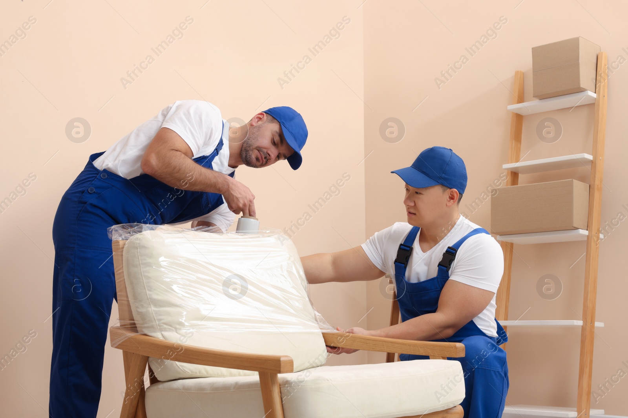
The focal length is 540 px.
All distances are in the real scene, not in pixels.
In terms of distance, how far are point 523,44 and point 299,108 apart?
3.72ft

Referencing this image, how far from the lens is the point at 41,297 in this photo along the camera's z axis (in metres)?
1.87

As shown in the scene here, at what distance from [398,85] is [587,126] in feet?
3.42

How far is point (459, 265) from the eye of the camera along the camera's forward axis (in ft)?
5.55

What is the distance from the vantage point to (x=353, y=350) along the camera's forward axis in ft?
5.18

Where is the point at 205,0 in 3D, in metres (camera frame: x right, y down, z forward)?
(-0.48, -0.92, 2.40)

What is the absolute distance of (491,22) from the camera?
108 inches

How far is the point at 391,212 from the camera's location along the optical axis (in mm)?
3016

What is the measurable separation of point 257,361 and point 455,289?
821mm

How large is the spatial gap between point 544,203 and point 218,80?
1495 mm

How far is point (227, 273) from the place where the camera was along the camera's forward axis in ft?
4.75

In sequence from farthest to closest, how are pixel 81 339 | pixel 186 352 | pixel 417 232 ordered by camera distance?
1. pixel 417 232
2. pixel 81 339
3. pixel 186 352

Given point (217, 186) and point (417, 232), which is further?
point (417, 232)

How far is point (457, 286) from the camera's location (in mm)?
1650

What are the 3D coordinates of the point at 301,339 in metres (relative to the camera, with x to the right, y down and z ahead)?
(-0.03, 0.35, 1.45)

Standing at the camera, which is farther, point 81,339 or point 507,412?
point 507,412

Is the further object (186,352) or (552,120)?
(552,120)

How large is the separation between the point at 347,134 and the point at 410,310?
4.74ft

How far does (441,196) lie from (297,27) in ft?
4.78

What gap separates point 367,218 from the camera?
10.2 ft

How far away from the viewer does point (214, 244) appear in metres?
1.48

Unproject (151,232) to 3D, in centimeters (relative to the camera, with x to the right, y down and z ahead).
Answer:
(-40, 6, 135)

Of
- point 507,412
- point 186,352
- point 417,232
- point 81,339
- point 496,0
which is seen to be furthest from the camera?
point 496,0
